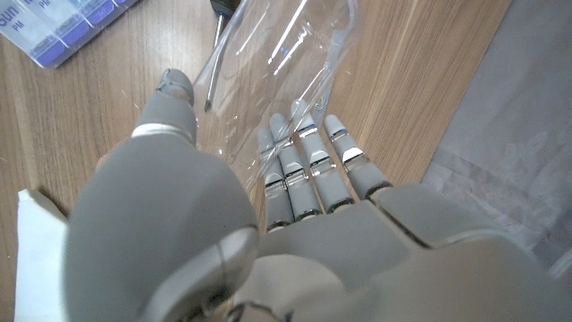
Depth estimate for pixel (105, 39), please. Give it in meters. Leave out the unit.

0.220

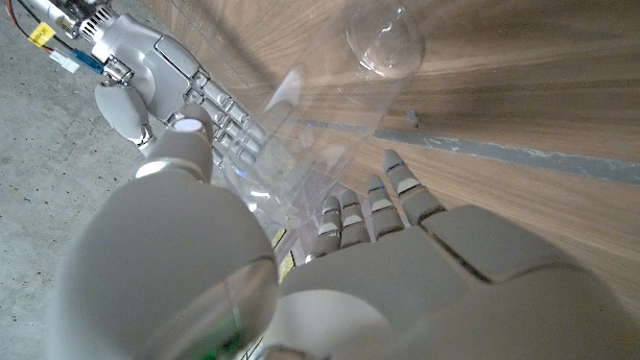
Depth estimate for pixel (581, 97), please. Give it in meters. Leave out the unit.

0.120

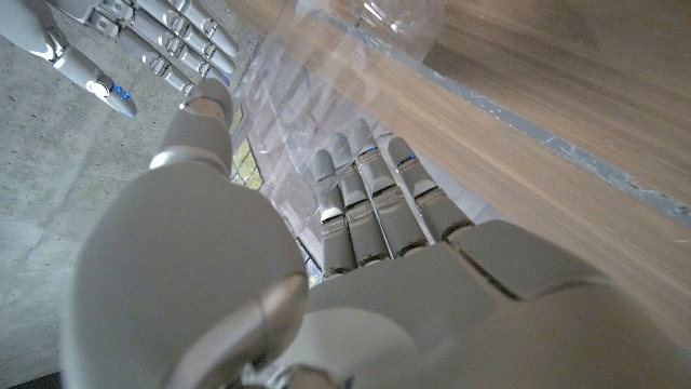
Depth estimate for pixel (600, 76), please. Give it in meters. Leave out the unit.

0.113

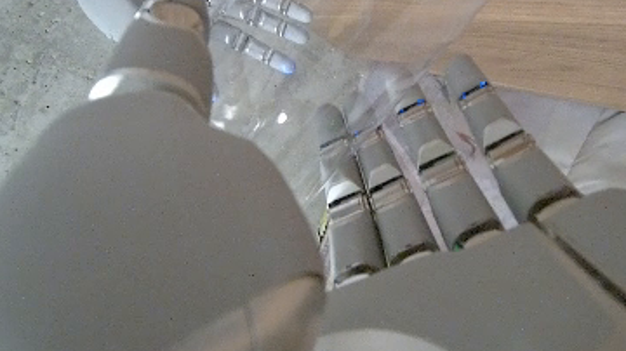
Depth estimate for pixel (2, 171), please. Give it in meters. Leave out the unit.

0.739

